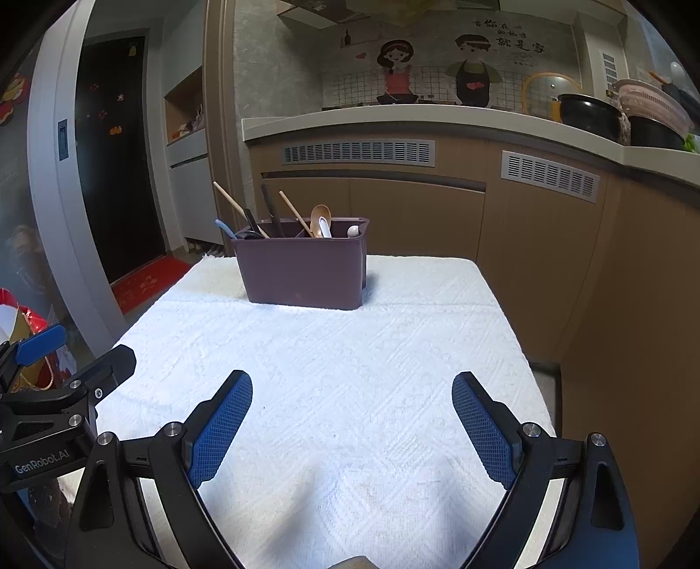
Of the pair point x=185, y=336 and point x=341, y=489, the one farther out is point x=185, y=336.
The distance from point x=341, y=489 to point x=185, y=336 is 29.6cm.
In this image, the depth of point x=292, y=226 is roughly 40.1cm.
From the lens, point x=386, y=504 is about 15.9cm away.
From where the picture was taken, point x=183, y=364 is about 28.6cm away.
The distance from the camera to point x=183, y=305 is 40.1cm.
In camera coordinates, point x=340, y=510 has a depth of 15.6cm.
